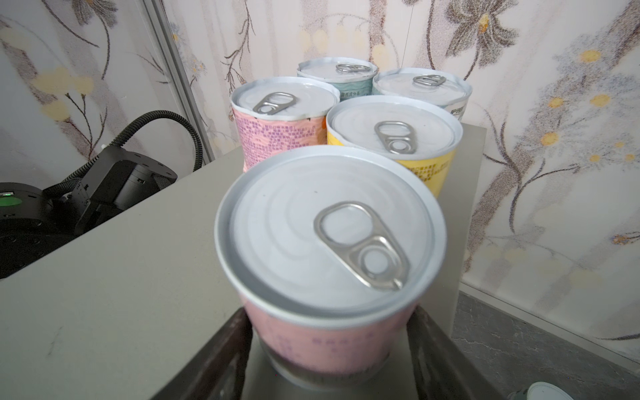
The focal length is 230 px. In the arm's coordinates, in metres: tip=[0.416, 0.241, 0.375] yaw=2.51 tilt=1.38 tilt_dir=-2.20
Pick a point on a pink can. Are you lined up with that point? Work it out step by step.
Pink can: pixel (329, 242)
Spot straight below the gripper: (326, 321)
Gap right in the image: about 0.001 m
Gap up in the image: about 0.002 m
Image right, in the arm's axes = (cos(yaw), sin(yaw)) = (cos(2.51), sin(2.51)) = (-0.807, 0.590)
Image up, in the arm's axes = (-sin(yaw), cos(yaw)) = (-0.590, -0.807)
Move = gap right * image right + gap up * image up = 0.001 * (-0.807, 0.590) + 0.002 * (-0.590, -0.807) = (-0.002, -0.001) m
New position = tip + move = (0.416, 0.241) + (-0.002, -0.001) = (0.414, 0.240) m
Distance to move = sqrt((-0.002)^2 + (-0.001)^2) = 0.002 m
Lined up (within 0.02 m)? 0.002 < 0.02, so yes
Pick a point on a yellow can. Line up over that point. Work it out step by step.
Yellow can: pixel (391, 138)
Spot straight below the gripper: (326, 321)
Gap right in the image: about 0.033 m
Gap up in the image: about 0.066 m
Image right, in the arm's axes = (cos(yaw), sin(yaw)) = (cos(2.51), sin(2.51)) = (-0.807, 0.590)
Image up, in the arm's axes = (-sin(yaw), cos(yaw)) = (-0.590, -0.807)
Move = gap right * image right + gap up * image up = 0.033 * (-0.807, 0.590) + 0.066 * (-0.590, -0.807) = (-0.066, -0.034) m
New position = tip + move = (0.416, 0.241) + (-0.066, -0.034) = (0.350, 0.207) m
Distance to move = sqrt((-0.066)^2 + (-0.034)^2) = 0.074 m
Lined up before moving (within 0.02 m)? 0.074 >= 0.02, so no
